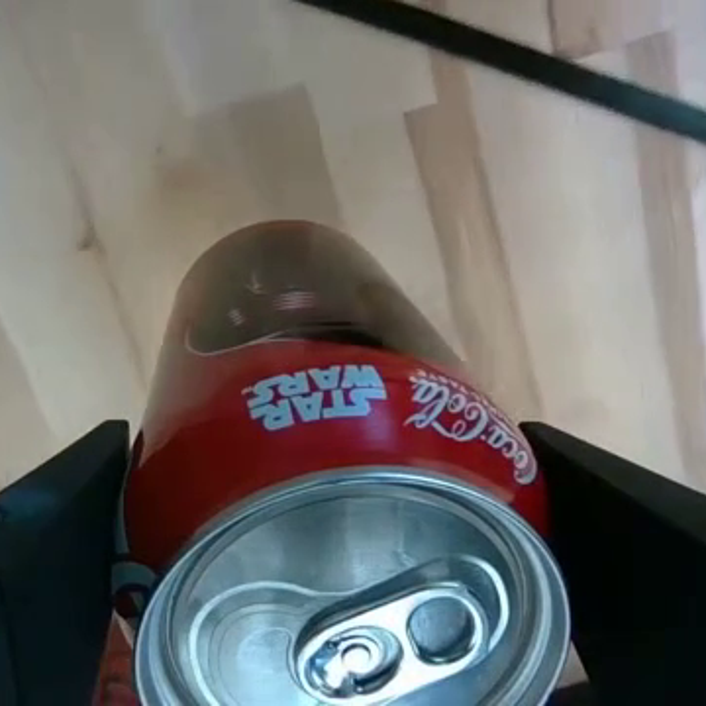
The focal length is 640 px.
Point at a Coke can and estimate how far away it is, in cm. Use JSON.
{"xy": [334, 550], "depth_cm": 7.5}
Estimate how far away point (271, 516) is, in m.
0.072
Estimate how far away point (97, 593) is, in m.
0.082
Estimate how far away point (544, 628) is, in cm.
8.1
